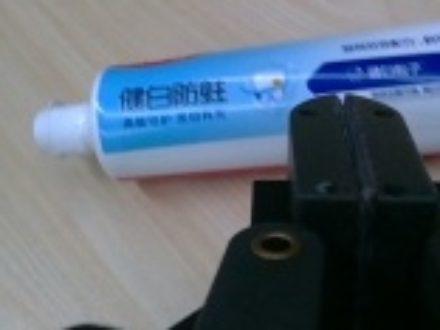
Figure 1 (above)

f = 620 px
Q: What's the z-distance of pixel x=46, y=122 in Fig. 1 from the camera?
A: 20.3 cm
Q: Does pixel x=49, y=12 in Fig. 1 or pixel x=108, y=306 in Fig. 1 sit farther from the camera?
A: Pixel x=49, y=12 in Fig. 1
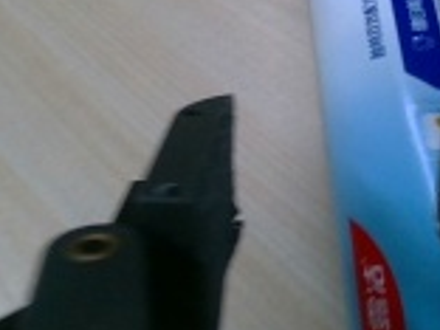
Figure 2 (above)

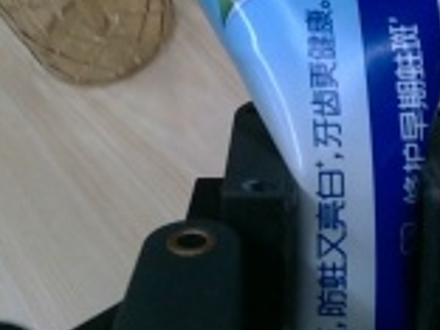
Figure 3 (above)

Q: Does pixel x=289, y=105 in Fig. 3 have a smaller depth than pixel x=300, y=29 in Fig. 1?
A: Yes
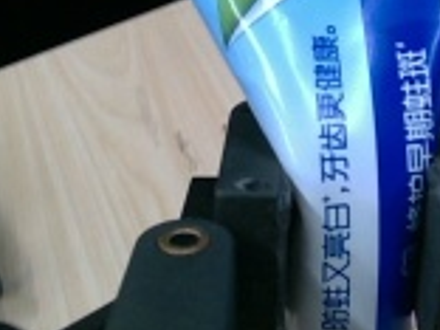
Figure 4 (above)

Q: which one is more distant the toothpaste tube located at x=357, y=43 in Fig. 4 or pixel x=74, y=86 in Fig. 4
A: Pixel x=74, y=86 in Fig. 4
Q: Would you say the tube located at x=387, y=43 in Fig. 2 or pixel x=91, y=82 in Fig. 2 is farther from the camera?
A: Pixel x=91, y=82 in Fig. 2
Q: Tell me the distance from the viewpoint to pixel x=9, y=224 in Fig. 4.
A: 31.6 cm
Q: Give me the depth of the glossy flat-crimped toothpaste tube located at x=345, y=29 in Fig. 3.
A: 7.9 cm
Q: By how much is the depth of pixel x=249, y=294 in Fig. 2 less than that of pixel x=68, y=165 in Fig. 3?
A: 12.1 cm
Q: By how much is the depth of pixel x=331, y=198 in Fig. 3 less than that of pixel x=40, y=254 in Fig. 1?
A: 12.9 cm
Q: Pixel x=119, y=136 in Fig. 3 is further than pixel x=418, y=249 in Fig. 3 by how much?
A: 19.6 cm
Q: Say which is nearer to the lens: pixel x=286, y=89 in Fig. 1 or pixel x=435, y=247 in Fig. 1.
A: Pixel x=435, y=247 in Fig. 1
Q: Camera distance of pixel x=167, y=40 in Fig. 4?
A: 37.5 cm
